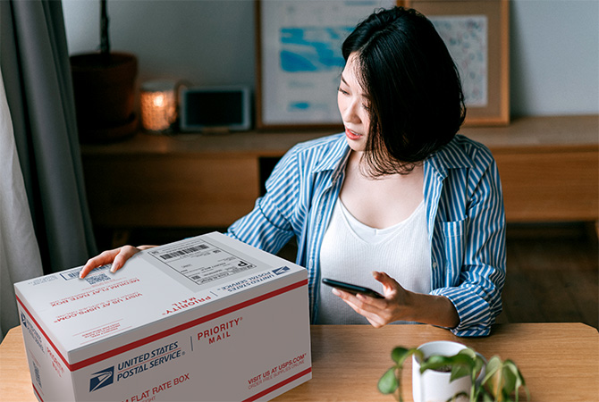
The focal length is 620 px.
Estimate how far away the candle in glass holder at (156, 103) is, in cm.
272.3
